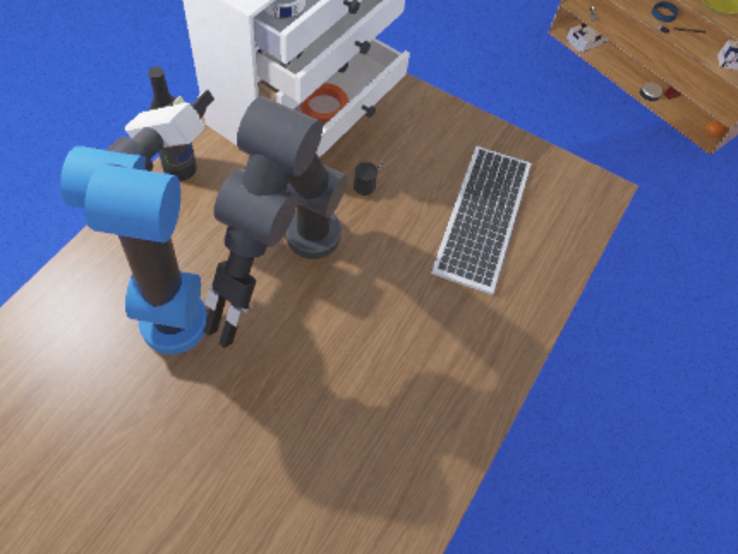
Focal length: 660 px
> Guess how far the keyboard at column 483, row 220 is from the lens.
It's 1.45 meters away.
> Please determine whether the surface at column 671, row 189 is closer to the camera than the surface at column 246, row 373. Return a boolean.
false
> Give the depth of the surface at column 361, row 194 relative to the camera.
Approximately 1.48 meters.
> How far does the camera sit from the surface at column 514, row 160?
I'd say 1.54 meters.
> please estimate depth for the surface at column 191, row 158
I'd estimate 1.42 meters.
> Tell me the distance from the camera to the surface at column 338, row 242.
Around 1.40 meters.
